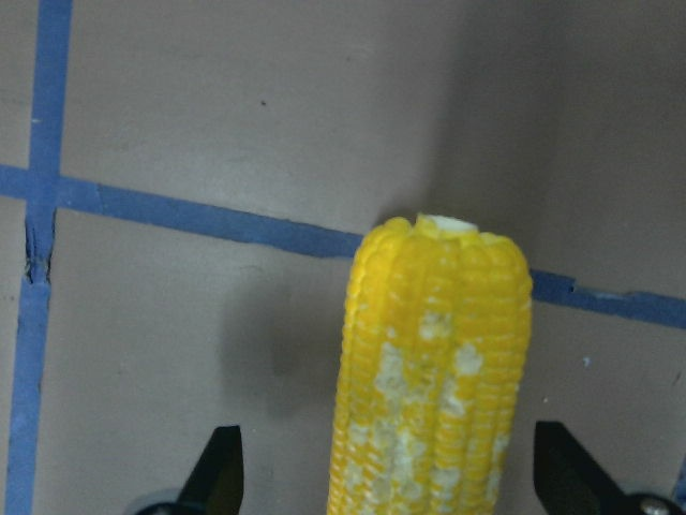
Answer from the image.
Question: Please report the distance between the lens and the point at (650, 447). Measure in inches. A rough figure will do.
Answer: 7 in

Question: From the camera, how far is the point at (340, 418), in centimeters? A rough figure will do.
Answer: 14 cm

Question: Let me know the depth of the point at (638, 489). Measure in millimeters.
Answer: 178 mm

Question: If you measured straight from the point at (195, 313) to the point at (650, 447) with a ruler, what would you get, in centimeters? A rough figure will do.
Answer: 17 cm

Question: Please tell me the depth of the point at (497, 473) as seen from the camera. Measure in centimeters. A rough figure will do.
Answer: 13 cm

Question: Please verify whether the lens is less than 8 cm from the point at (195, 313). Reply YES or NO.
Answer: NO

